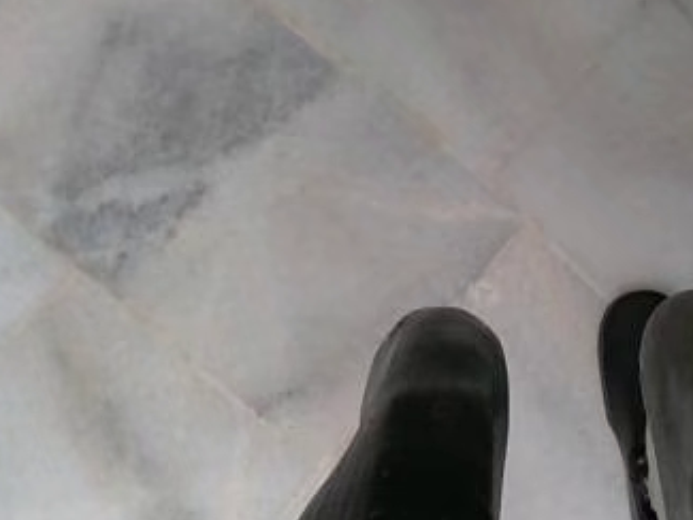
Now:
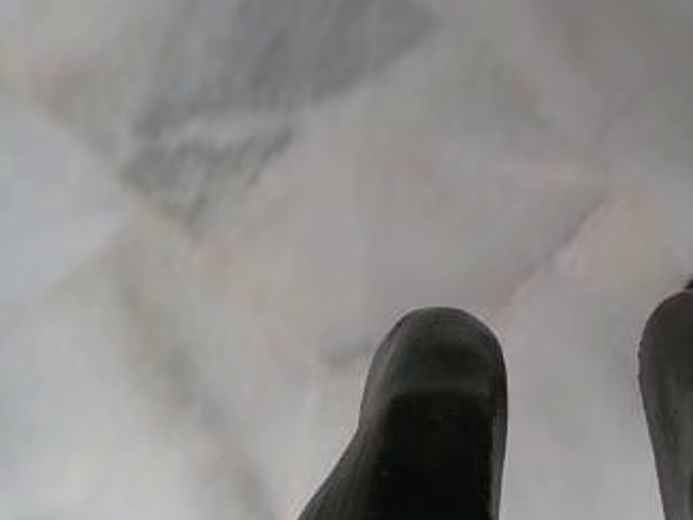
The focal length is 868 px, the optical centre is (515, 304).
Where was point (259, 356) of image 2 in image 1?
[188, 406]
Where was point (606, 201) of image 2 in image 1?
[513, 233]
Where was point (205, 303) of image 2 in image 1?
[133, 357]
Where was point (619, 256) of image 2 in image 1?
[529, 287]
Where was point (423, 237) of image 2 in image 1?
[338, 280]
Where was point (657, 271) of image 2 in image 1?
[568, 299]
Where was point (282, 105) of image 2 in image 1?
[193, 160]
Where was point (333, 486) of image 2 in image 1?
on the gripper
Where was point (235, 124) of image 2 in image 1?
[150, 181]
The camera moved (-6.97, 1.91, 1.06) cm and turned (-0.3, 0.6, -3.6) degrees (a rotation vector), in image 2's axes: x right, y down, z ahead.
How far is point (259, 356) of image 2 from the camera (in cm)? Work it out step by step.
Same point in image 1: (188, 406)
Lens distortion: small
Without the rotation = (188, 406) rotated by (0.3, -0.6, 3.6) degrees = (172, 381)
Shift in x = 172 − 259 = -87 px
Pixels from centre = 172 − 515 = -343 px
Depth = (focal length × move right − pixels from centre × move ahead) ÷ shift = (868 × (-6.97) − (-343) × 1.06) ÷ (-87) = (-6049.96 − (-363.58)) ÷ (-87) = -5686.38 ÷ (-87) = 65.4 cm
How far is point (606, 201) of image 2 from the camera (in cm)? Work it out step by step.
Same point in image 1: (513, 233)
Lens distortion: small
Without the rotation = (513, 233) rotated by (0.3, -0.6, 3.6) degrees = (509, 228)
Shift in x = 509 − 606 = -97 px
Pixels from centre = 509 − 515 = -6 px
Depth = (focal length × move right − pixels from centre × move ahead) ÷ shift = (868 × (-6.97) − (-6) × 1.06) ÷ (-97) = (-6049.96 − (-6.36)) ÷ (-97) = -6043.6 ÷ (-97) = 62.3 cm
